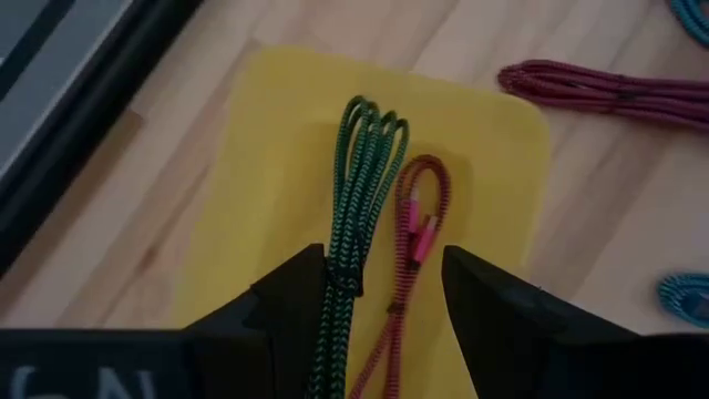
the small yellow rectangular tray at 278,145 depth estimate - 20.0 cm
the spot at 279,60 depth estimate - 20.9 cm
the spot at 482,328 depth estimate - 8.1 cm
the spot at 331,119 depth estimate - 19.6 cm
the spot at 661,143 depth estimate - 20.0 cm
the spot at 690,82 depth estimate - 19.2 cm
